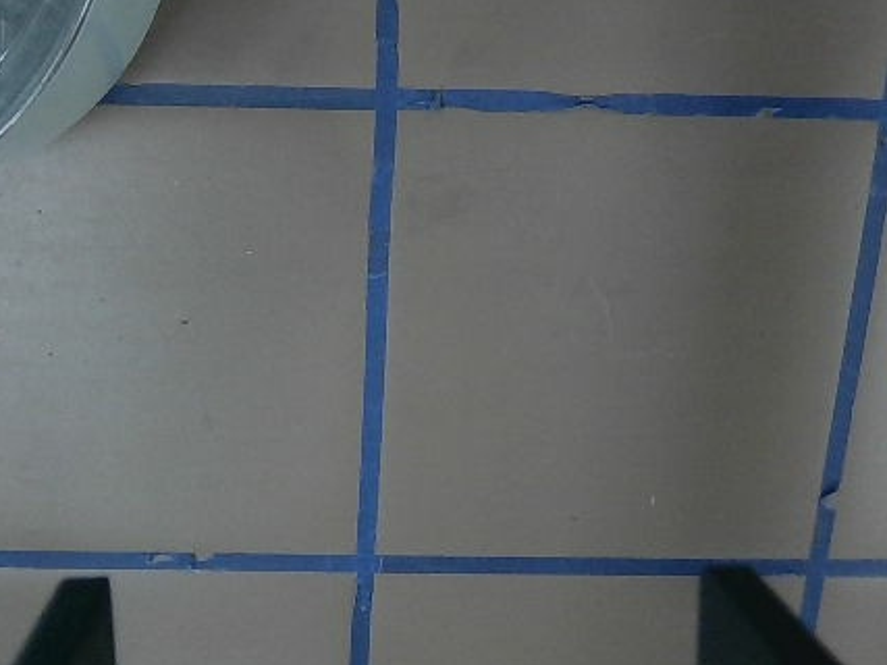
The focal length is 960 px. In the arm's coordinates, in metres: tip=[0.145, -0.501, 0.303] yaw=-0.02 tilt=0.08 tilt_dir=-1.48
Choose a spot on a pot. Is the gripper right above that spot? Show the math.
Pot: pixel (109, 34)
Spot straight below the gripper: (349, 256)
Gap right in the picture ≈ -0.087 m
Gap up in the picture ≈ 0.101 m
Picture right, in the arm's axes = (cos(yaw), sin(yaw)) = (cos(-0.02), sin(-0.02)) = (1.000, -0.020)
Picture up, in the arm's axes = (-sin(yaw), cos(yaw)) = (0.020, 1.000)
Move = gap right · picture right + gap up · picture up = -0.087 · (1.000, -0.020) + 0.101 · (0.020, 1.000) = (-0.085, 0.103) m
Goal = tip + move = (0.145, -0.501) + (-0.085, 0.103) = (0.060, -0.398) m
Distance to move = √((-0.085)² + 0.103²) = 0.134 m
Lined up (within 0.02 m)? 0.134 ≥ 0.02, so no
